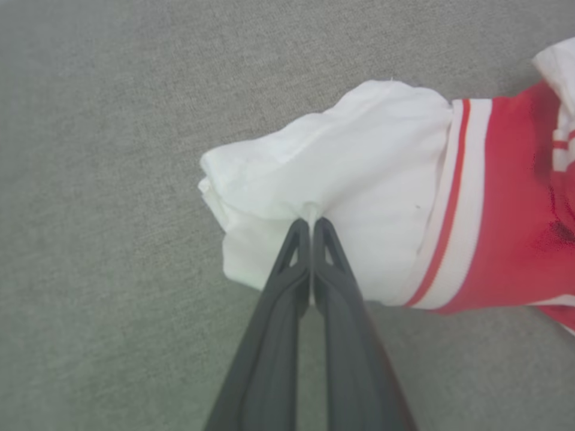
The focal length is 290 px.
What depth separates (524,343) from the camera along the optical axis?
117 millimetres

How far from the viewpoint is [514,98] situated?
0.135 metres

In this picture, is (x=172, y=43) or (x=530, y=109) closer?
(x=530, y=109)

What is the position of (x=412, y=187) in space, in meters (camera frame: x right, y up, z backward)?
(0.055, 0.012, -0.124)

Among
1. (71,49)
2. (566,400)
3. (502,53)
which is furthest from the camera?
(71,49)

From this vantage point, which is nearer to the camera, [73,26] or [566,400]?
[566,400]

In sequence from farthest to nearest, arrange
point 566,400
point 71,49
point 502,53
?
1. point 71,49
2. point 502,53
3. point 566,400

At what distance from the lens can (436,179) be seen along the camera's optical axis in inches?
4.94

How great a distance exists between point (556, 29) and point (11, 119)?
0.336m

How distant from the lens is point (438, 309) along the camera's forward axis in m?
0.119

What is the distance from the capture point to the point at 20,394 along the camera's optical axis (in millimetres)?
128

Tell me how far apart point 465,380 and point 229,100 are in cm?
17.5

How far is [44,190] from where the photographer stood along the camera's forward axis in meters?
0.154

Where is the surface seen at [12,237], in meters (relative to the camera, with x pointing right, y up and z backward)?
(-0.130, -0.010, -0.148)

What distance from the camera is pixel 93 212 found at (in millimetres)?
148

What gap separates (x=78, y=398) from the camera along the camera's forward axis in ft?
0.413

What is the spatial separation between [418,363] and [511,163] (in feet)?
0.330

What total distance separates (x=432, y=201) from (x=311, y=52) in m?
0.111

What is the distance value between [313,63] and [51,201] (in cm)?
15.2

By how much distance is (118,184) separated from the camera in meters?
0.151

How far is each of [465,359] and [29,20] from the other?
0.332m

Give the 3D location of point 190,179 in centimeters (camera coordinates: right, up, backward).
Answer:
(-4.7, 1.8, -14.7)
